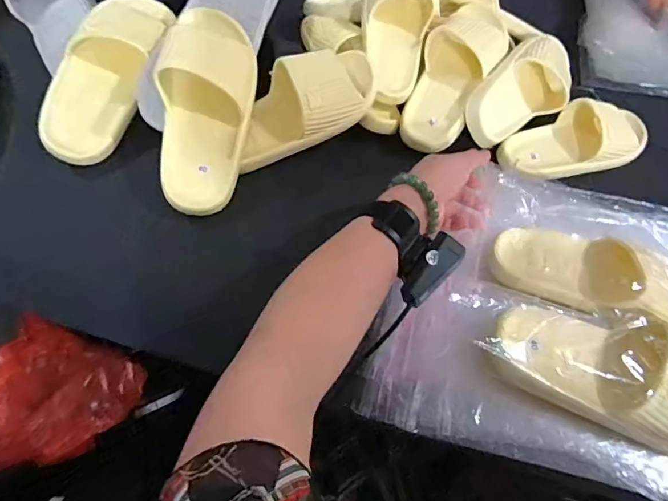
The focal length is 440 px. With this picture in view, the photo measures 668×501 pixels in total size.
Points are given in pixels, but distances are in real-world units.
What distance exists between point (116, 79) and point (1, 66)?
0.24 meters

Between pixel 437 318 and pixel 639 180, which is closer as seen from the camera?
pixel 437 318

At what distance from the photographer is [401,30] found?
2.086 feet

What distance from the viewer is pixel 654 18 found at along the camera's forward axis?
70.3 cm

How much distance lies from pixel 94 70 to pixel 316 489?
605mm

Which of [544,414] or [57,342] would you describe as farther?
[57,342]

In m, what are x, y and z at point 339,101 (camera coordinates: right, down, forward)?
(0.010, -0.193, 0.585)

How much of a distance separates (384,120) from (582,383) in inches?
16.49

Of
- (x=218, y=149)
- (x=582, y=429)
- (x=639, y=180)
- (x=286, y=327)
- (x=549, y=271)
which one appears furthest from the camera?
(x=639, y=180)

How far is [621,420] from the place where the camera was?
0.37 metres

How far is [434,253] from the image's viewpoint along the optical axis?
38.9 cm

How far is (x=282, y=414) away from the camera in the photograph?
0.31 meters

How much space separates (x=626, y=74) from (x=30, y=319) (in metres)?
0.97

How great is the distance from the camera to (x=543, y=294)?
1.513 feet

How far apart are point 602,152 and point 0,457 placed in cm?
84.4

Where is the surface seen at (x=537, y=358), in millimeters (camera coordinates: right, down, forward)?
(203, 107, 415)

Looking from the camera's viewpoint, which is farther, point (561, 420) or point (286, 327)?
point (561, 420)

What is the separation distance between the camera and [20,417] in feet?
1.91

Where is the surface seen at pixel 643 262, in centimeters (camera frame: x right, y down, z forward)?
(32.7, 1.2, 42.8)

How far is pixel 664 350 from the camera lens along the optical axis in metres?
0.37

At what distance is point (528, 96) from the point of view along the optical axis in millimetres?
652

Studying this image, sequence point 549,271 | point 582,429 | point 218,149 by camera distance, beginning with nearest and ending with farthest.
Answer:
point 582,429
point 549,271
point 218,149

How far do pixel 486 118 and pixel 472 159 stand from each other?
160 mm
